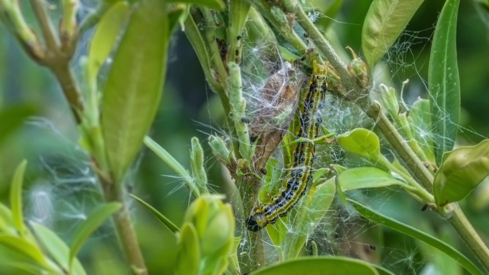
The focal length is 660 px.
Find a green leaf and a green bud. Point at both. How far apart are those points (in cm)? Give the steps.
Green leaf: at (319, 267), depth ≈ 10.4 cm
Green bud: at (208, 234), depth ≈ 9.9 cm
Offset across the image ≈ 1.8 cm
Depth offset = 10.4 - 9.9 = 0.5 cm
Straight-line distance = √(offset across the image² + depth offset²) = √(1.8² + 0.5²) = 1.9 cm
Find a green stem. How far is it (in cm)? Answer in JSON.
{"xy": [249, 205], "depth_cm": 14.1}
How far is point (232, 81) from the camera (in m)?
0.13
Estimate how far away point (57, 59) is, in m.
0.09
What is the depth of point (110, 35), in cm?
9.8
